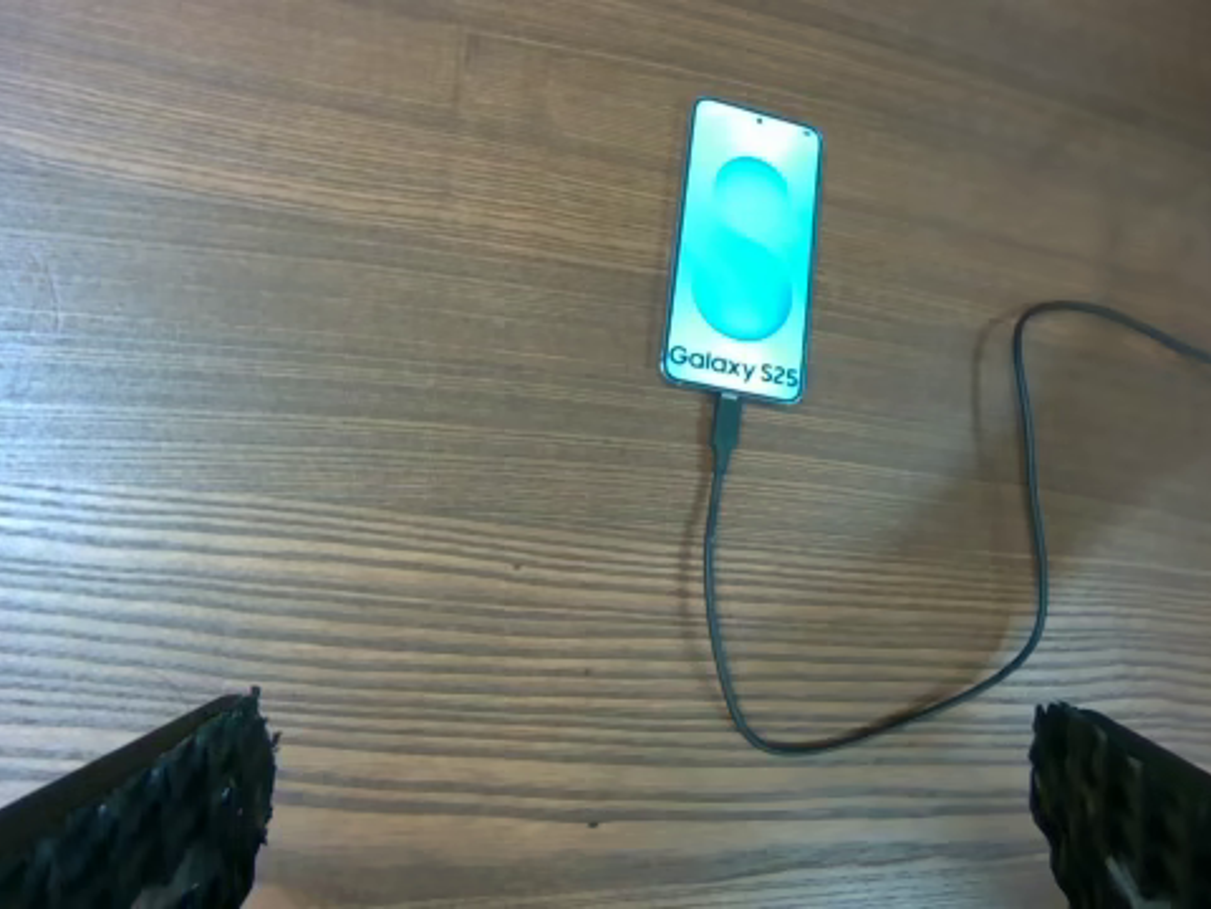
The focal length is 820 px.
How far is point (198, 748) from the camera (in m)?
0.081
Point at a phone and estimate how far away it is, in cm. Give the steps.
Location: (753, 167)
Edge pixels: (678, 242), (810, 259)
Apparent span = sqrt((810 - 678)**2 + (259 - 242)**2) = 133 px
Physical span ~ 6.7 cm
Depth = focal length * physical span / apparent span = 820 * 6.7 / 133 = 41.3 cm
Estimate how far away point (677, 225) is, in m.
0.391
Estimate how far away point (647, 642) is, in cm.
35.6
